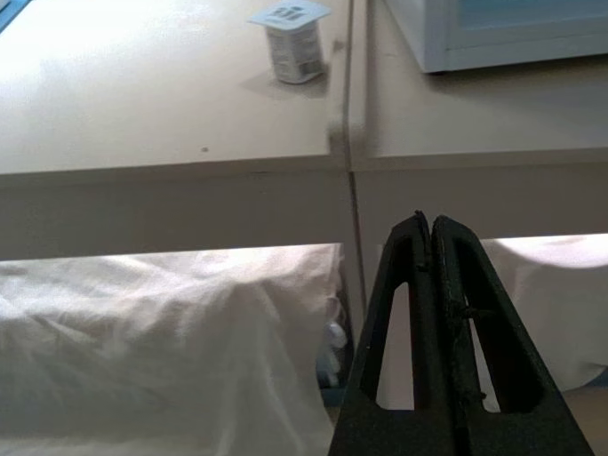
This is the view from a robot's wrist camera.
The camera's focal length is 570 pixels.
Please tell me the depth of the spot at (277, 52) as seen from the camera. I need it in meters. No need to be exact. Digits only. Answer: 0.57
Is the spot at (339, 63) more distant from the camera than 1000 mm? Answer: no
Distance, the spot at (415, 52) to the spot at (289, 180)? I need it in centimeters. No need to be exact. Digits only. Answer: 18
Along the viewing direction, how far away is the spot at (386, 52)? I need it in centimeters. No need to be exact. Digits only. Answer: 61
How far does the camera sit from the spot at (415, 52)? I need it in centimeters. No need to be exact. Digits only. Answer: 56
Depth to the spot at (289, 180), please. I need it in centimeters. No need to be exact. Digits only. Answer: 50
